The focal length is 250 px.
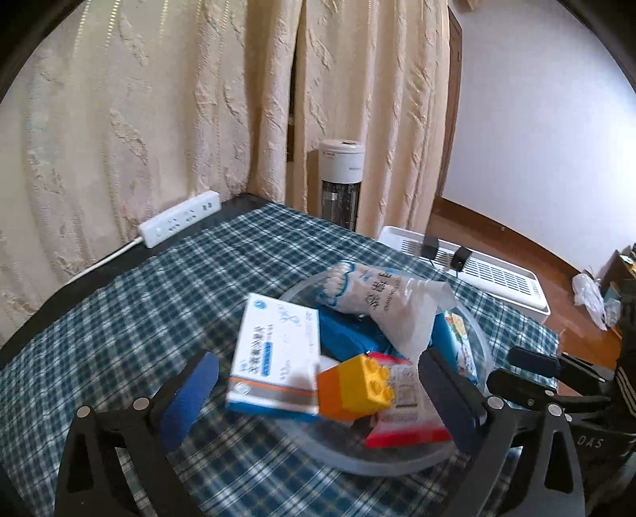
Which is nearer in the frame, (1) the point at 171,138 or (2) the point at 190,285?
(2) the point at 190,285

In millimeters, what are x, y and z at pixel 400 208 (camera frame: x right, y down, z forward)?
(373, -325, 1061)

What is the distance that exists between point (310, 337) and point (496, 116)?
254.5 centimetres

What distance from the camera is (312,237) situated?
40.2cm

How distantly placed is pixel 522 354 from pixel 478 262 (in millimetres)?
529

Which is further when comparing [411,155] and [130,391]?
[411,155]

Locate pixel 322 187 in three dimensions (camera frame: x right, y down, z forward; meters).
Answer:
(0.007, -0.242, 0.614)

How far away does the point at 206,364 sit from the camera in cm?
9.6

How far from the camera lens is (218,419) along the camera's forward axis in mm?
176

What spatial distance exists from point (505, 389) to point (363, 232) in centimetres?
92.7

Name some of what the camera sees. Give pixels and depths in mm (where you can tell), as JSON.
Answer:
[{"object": "clear plastic bowl", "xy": [479, 339]}, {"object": "white power strip", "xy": [179, 218], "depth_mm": 417}, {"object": "white-and-blue medicine box", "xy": [278, 354], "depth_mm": 170}, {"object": "clear bag", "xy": [381, 302]}, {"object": "cream curtain", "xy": [158, 100], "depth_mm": 272}, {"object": "blue plaid tablecloth", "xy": [119, 317], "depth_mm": 252}]

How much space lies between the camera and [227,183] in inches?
19.70

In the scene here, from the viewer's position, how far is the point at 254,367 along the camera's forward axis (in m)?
0.155

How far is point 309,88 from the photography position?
49.7 centimetres

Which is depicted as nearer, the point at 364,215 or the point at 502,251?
the point at 364,215

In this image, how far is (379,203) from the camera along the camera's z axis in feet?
2.978

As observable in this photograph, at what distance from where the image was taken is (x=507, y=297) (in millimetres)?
489

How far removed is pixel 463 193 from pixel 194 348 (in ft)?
8.600
